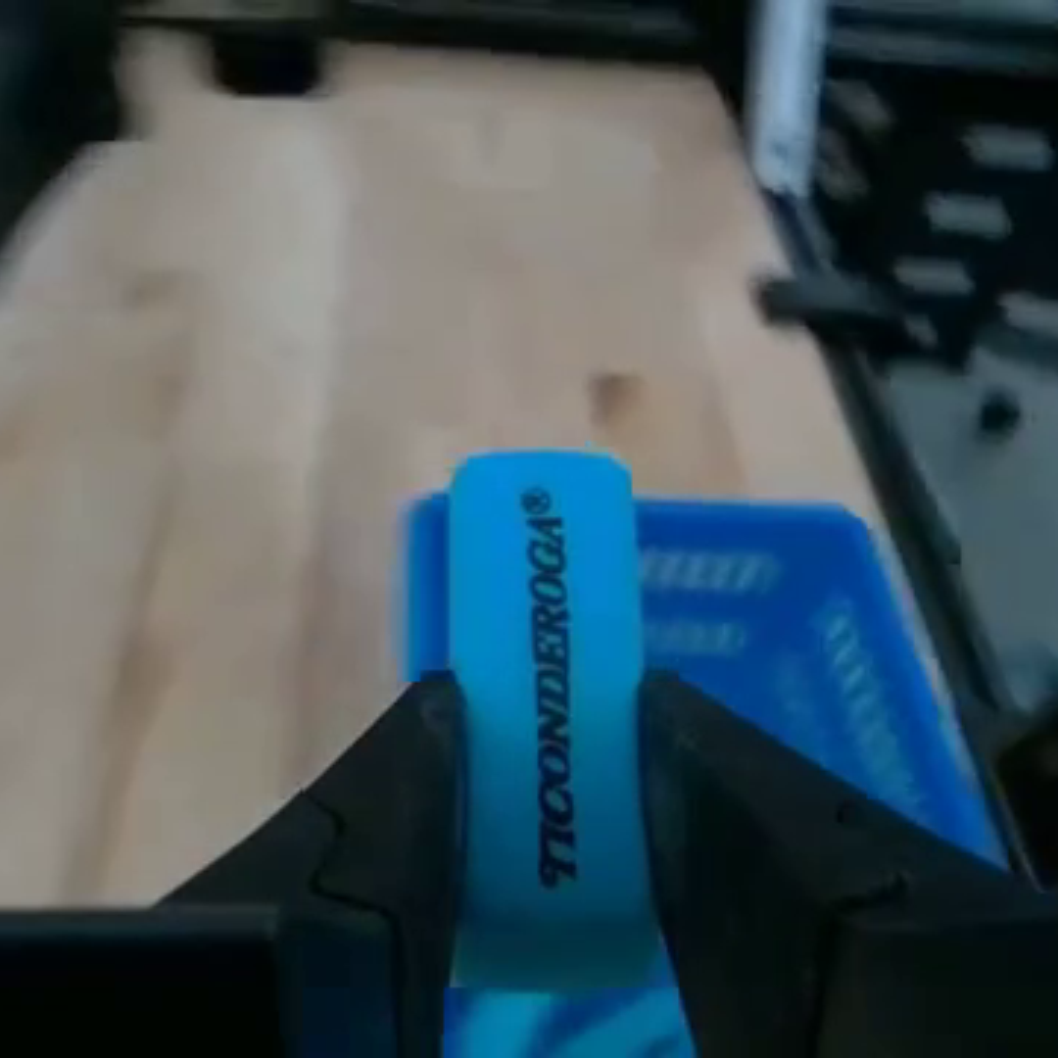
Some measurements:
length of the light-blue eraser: 0.052 meters
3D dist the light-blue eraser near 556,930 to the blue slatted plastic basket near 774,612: 0.178 meters
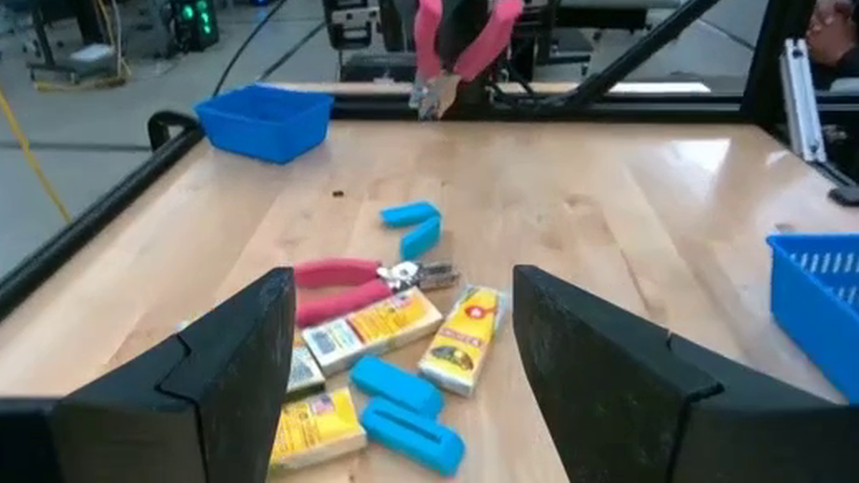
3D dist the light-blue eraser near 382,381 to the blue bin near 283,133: 0.352 meters
